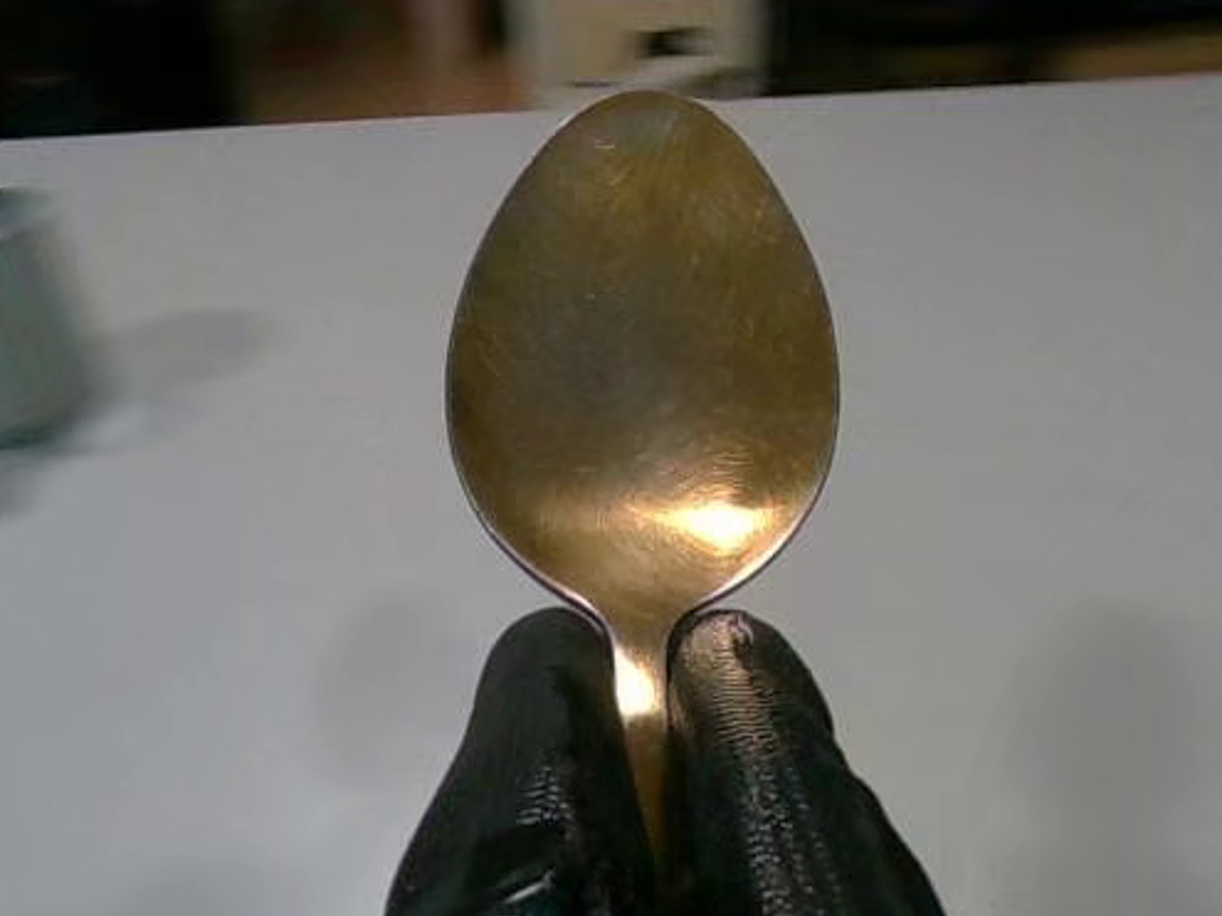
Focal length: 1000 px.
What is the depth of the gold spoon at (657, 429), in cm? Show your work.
True span ≈ 4.6 cm
Endpoints: (488, 529), (833, 326)
Apparent span = √((833 − 488)² + (529 − 326)²) = 400 px
Depth = focal length × true span ÷ apparent span = 1000 × 4.6 ÷ 400 = 11.5 cm
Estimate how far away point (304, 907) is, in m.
0.21
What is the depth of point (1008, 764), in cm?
22.6
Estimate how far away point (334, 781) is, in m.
0.24
